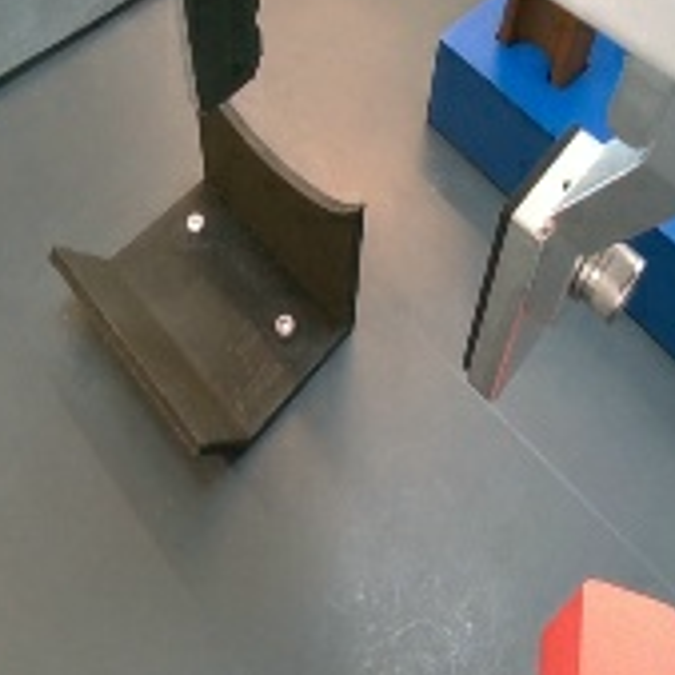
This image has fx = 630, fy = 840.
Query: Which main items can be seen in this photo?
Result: Black holder, gripper fingers, blue block, brown piece, red block
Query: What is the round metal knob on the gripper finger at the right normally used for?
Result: Tightening or fastening by hand
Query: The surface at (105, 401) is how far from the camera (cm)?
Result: It's 32.0 cm away.
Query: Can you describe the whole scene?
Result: A black, open-sided holder fixed with two screws sits on a grey surface, between the gripper's fingers. A blue block with a brown notched piece on it is at the upper right, and part of a red block shows at the lower right corner.
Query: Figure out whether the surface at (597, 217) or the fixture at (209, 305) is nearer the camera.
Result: The surface at (597, 217) is in front.
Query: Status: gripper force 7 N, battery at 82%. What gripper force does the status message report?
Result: The reported gripper force is 7 N.
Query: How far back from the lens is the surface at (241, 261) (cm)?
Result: Roughly 35.3 cm from the viewpoint.
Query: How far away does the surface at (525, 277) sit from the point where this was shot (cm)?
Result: I'd estimate 11.6 cm.
